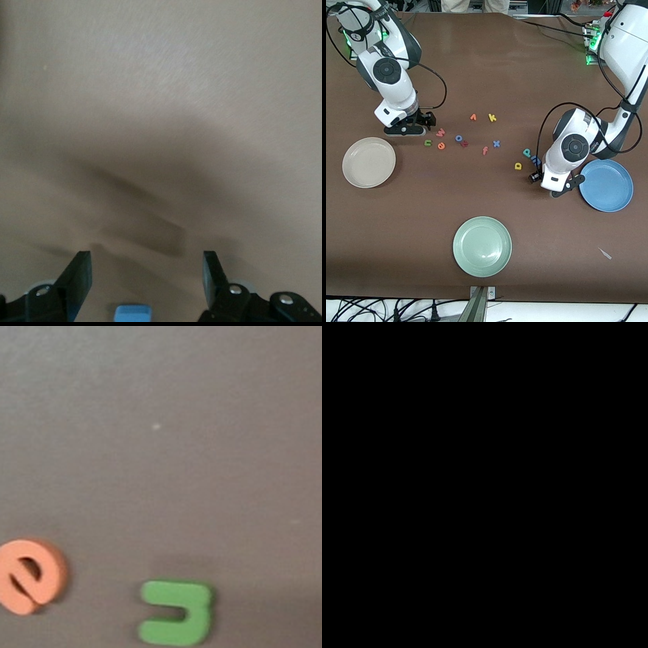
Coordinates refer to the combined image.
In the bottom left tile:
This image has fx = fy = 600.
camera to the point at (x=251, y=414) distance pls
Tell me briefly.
The camera is 214 mm from the point at (x=251, y=414).
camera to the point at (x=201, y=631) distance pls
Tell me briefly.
The camera is 213 mm from the point at (x=201, y=631).
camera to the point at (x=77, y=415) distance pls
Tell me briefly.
The camera is 224 mm from the point at (x=77, y=415).
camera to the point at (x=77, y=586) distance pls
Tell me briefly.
The camera is 226 mm from the point at (x=77, y=586).
